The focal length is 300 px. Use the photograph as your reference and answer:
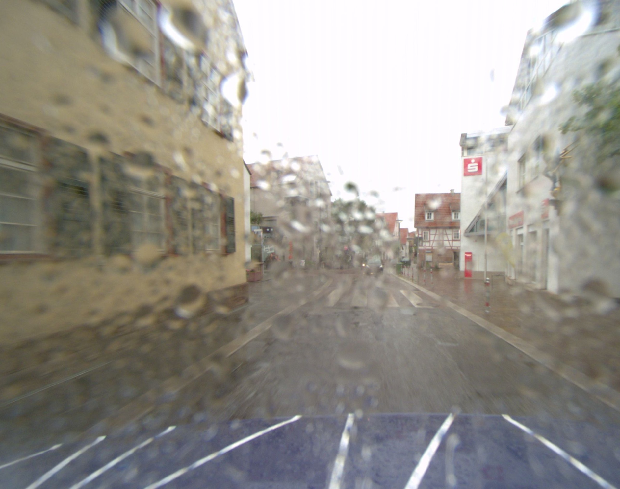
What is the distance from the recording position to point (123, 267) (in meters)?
5.08

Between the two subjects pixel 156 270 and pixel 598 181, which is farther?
pixel 598 181

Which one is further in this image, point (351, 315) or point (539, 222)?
point (539, 222)

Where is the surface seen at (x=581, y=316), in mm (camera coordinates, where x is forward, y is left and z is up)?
(8271, -8638, -2274)

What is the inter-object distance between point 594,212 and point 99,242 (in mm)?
12409

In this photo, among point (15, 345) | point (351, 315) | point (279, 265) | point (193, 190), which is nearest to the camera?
point (15, 345)

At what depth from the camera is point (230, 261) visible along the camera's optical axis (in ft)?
28.6

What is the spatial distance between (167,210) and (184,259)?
1004mm

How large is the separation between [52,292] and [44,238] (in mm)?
676

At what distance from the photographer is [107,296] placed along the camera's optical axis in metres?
4.88

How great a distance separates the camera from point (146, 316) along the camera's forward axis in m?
5.53

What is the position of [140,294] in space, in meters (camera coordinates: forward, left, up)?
(5.48, 2.80, -0.86)

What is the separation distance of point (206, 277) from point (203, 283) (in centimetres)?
20

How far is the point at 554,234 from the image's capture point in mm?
9220

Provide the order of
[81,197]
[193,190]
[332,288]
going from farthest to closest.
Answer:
[332,288], [193,190], [81,197]

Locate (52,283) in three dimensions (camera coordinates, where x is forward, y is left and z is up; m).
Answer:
(4.17, 3.12, -0.51)

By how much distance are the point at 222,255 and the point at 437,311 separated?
20.2ft

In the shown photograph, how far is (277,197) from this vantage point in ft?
138

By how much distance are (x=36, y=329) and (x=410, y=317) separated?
6740mm

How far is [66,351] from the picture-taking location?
13.8 feet

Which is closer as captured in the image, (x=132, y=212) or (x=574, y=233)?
(x=132, y=212)

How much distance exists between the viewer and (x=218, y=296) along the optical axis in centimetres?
787

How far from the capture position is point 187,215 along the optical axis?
6876 millimetres
